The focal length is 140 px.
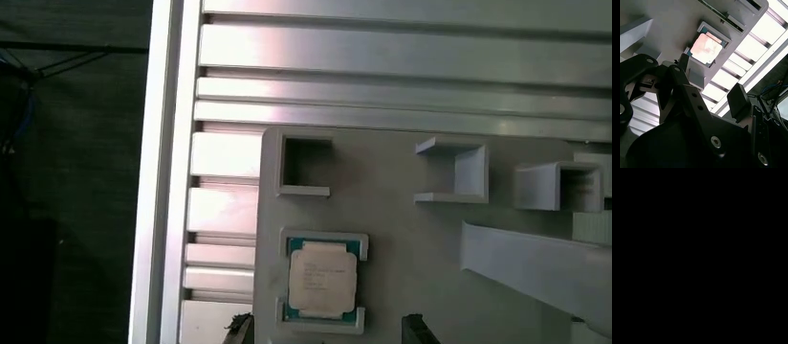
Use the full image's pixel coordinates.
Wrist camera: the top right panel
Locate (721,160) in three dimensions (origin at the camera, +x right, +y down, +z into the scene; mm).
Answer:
(8, 34, 62)

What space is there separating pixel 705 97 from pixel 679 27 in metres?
0.16

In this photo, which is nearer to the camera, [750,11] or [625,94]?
[625,94]

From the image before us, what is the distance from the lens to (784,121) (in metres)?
1.50

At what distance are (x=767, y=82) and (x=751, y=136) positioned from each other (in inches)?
52.71

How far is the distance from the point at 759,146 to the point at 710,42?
0.18 m

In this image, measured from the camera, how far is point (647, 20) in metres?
0.20

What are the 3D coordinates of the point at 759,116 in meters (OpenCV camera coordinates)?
(0.043, 0.025, 0.107)

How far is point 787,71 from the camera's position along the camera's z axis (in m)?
1.19

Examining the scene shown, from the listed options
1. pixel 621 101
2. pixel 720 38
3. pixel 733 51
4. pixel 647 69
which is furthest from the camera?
pixel 733 51

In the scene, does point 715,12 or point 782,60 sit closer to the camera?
point 715,12

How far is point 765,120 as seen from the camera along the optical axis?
0.11m

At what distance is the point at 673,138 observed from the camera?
0.207 ft

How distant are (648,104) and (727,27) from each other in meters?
0.24

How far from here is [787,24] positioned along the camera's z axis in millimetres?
227

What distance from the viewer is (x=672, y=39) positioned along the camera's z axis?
9.21 inches

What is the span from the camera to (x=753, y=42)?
244mm

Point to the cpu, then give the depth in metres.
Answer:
[705,47], 0.226 metres
